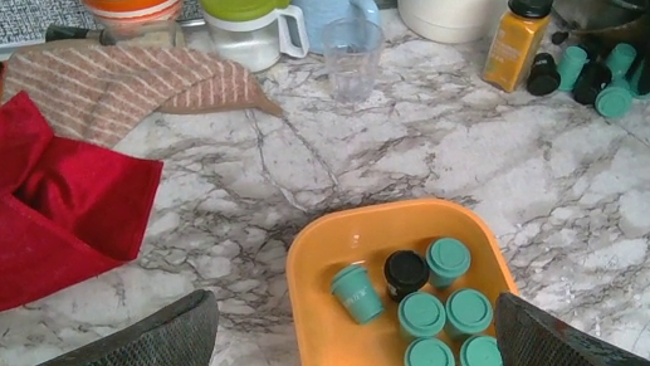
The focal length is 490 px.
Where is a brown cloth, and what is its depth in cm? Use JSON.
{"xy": [92, 92], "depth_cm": 47.9}
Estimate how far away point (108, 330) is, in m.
0.40
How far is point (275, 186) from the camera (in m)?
0.48
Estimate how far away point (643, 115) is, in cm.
55.9
